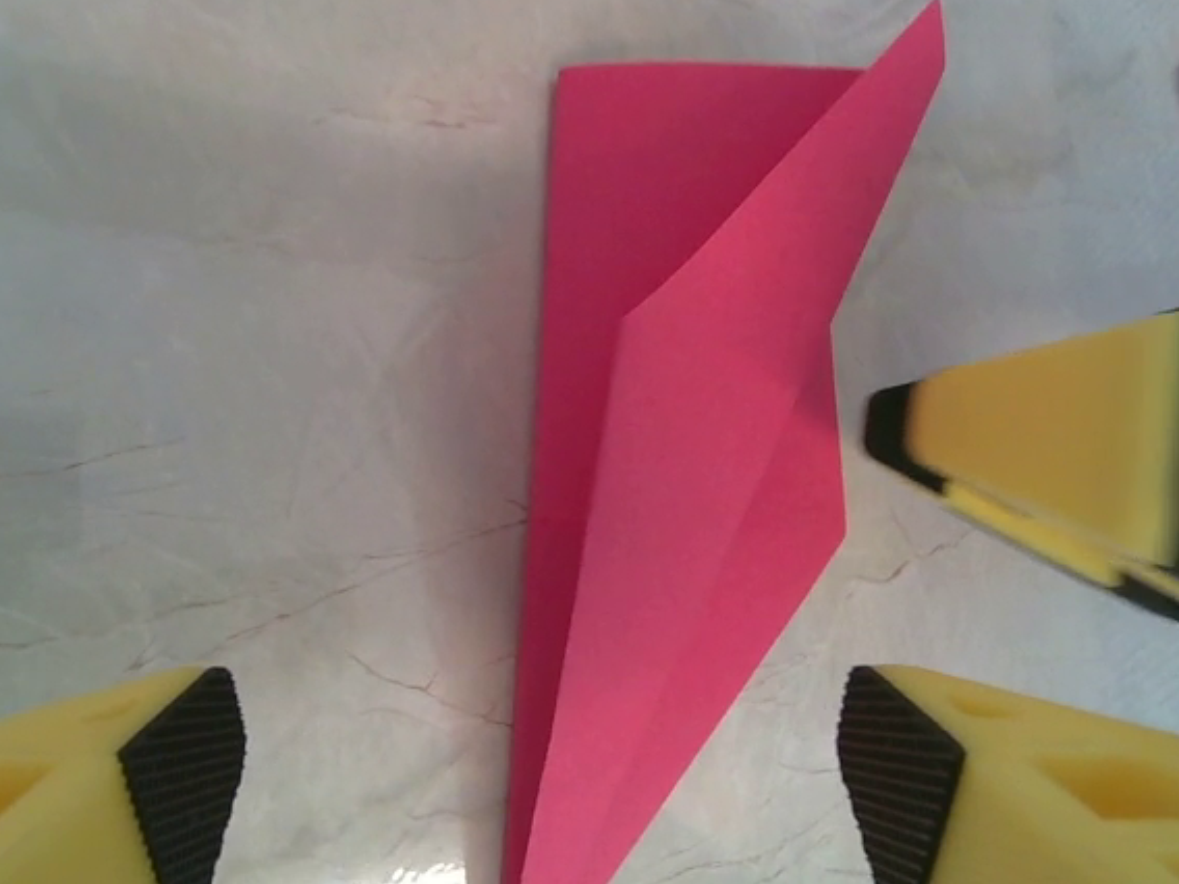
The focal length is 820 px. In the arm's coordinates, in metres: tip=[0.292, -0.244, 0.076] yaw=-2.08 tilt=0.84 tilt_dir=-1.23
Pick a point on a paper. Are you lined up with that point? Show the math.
Paper: pixel (717, 191)
Where the gripper would land if it went straight down: (335, 646)
Offset right in the picture ≈ 0.091 m
Offset up in the picture ≈ 0.099 m
Picture right, in the arm's axes = (cos(yaw), sin(yaw)) = (cos(-2.08), sin(-2.08)) = (-0.487, -0.873)
Picture up, in the arm's axes = (-sin(yaw), cos(yaw)) = (0.873, -0.487)
Move = offset right × picture right + offset up × picture up = 0.091 × (-0.487, -0.873) + 0.099 × (0.873, -0.487) = (0.042, -0.128) m
Target = tip + move = (0.292, -0.244) + (0.042, -0.128) = (0.334, -0.372) m
Distance to move = √(0.042² + (-0.128)²) = 0.135 m
Lined up (within 0.02 m)? 0.135 ≥ 0.02, so no
